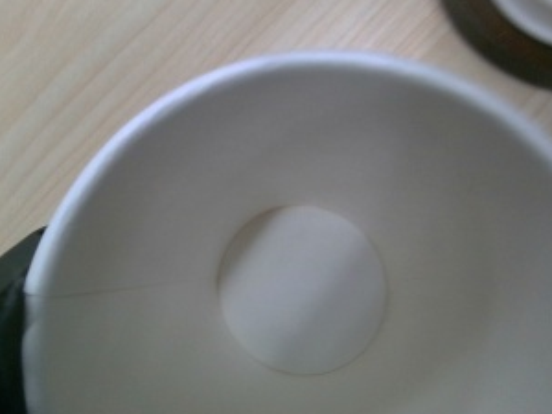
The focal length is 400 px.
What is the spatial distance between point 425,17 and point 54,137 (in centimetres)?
15.3

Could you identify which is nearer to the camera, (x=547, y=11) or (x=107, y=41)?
(x=547, y=11)

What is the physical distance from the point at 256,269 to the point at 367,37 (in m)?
0.100

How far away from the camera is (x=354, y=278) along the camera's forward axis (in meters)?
0.110

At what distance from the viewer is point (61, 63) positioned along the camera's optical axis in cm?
15.7

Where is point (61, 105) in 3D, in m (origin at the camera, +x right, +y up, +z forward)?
(-0.088, 0.042, 0.156)

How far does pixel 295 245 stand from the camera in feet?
0.372

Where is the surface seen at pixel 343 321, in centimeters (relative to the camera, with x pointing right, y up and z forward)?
(1.7, -3.0, 10.8)

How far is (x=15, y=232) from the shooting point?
0.151 meters

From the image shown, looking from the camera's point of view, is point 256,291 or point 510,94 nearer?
point 256,291

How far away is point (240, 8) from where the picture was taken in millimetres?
158

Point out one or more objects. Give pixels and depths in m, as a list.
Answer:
- cup (365,262): 0.110 m

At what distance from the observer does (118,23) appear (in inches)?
6.23

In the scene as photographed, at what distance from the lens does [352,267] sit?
11.1 cm

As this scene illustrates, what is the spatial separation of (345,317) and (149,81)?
115 millimetres

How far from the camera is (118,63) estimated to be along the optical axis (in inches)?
6.17

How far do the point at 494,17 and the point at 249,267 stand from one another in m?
0.118

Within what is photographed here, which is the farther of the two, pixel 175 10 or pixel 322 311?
pixel 175 10
